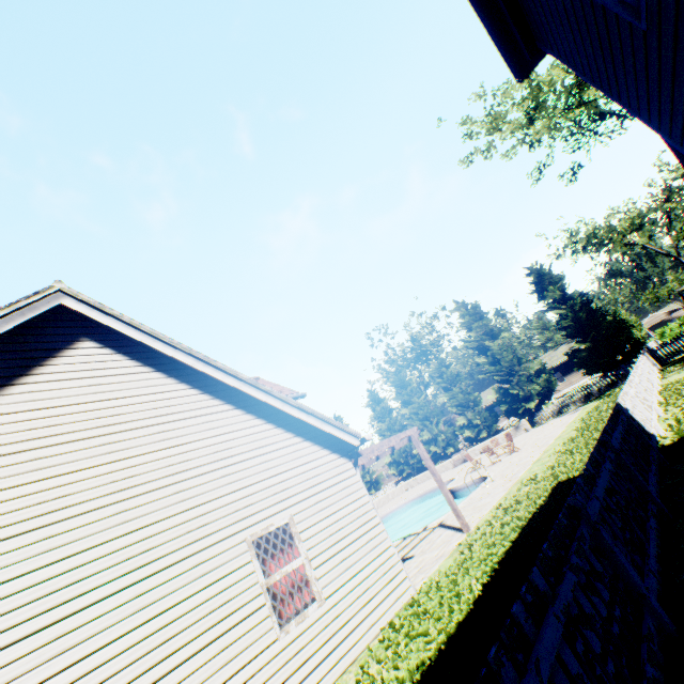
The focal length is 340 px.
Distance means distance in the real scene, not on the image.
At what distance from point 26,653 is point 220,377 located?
4406 millimetres

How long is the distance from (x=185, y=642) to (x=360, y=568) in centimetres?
337

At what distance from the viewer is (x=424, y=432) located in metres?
36.2

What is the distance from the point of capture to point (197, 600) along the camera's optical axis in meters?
5.08

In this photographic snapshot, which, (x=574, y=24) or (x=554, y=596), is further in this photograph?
(x=574, y=24)

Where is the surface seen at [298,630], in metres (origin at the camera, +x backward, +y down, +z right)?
(-5.62, 4.73, -0.71)

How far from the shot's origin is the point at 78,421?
5527 millimetres

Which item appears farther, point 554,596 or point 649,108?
point 649,108

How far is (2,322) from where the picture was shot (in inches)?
211

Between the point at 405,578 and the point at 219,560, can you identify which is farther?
the point at 405,578

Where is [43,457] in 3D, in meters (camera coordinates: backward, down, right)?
(-5.00, 1.70, -4.37)

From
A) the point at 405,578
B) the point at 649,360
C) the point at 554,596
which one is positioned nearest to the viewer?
the point at 554,596

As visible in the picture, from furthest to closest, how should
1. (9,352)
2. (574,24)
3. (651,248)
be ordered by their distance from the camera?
(651,248), (9,352), (574,24)

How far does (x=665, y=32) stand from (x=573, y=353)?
1266 inches

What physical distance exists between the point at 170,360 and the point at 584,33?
8139mm

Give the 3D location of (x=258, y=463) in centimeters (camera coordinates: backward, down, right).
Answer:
(-693, 246, -170)

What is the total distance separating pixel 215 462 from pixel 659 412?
43.5ft

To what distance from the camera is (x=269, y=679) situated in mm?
5031

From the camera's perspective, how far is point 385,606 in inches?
265

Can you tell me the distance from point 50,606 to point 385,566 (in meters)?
5.64

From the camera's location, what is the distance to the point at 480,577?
6.02 m

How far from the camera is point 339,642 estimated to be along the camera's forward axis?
586cm

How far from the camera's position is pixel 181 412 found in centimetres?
662
